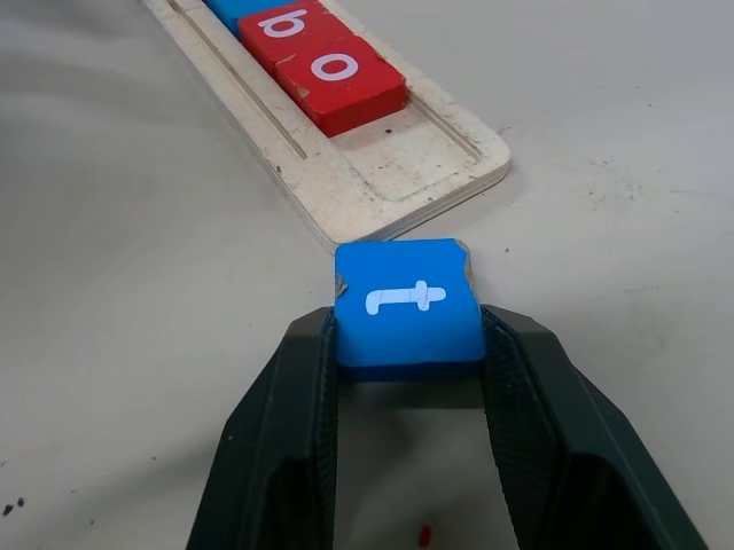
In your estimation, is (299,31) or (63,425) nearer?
(63,425)

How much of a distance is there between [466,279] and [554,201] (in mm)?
44

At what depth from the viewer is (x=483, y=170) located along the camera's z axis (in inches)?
4.80

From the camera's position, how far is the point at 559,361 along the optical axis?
0.07 metres

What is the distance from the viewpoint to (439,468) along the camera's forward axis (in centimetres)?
8.7

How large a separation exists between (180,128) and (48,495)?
0.10 meters

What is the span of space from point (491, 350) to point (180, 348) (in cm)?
6.7

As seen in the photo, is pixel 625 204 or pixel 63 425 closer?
pixel 63 425

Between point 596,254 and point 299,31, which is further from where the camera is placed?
point 299,31

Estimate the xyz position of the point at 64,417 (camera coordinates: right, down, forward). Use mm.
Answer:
(-62, 30, 94)

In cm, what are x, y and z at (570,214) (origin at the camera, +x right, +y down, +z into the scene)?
(5.5, -1.6, 11.8)

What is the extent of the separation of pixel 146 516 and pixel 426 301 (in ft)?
0.22

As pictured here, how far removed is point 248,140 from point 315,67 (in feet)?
0.10

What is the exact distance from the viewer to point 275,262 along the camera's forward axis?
114mm

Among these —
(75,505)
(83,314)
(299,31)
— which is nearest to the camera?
(75,505)

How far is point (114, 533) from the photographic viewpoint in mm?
82

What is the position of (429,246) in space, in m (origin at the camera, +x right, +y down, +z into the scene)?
(0.015, -0.006, 0.101)

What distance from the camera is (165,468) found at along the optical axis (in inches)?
3.46

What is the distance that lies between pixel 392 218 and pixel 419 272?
2.2 cm

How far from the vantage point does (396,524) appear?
82 millimetres

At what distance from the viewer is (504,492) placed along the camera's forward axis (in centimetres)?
8.0

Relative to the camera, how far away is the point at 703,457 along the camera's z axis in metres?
0.09

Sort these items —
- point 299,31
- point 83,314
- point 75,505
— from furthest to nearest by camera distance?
1. point 299,31
2. point 83,314
3. point 75,505
